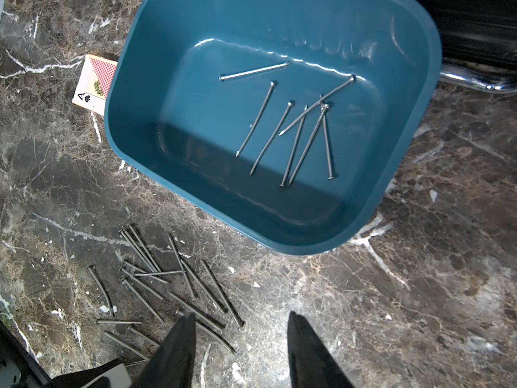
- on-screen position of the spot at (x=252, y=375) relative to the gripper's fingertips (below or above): below
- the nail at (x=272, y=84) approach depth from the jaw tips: 18 centimetres
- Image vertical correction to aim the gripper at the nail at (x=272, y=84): up
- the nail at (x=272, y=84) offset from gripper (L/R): 3 centimetres right
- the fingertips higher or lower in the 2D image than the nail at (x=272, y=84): lower
